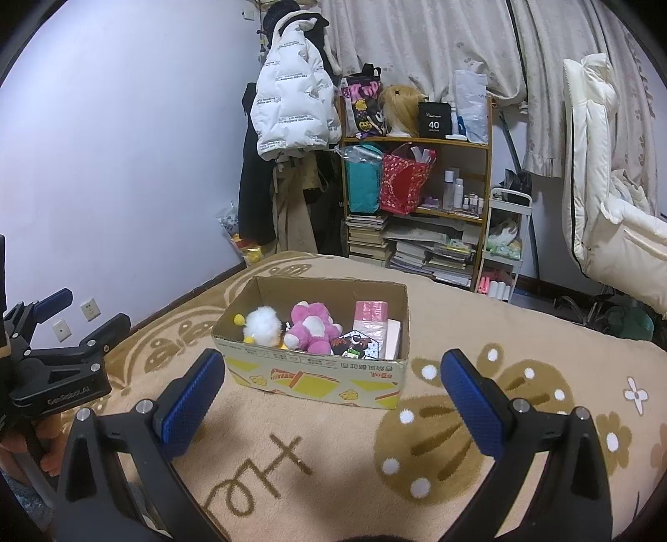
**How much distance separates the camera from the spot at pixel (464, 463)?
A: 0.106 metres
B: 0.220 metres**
B

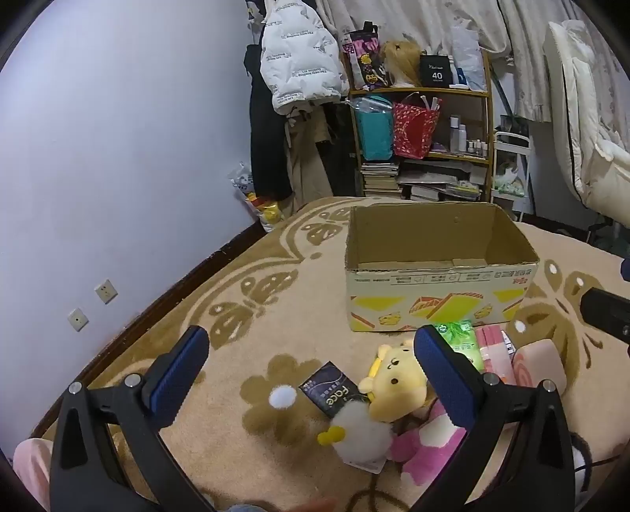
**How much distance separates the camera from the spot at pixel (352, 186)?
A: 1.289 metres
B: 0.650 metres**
A

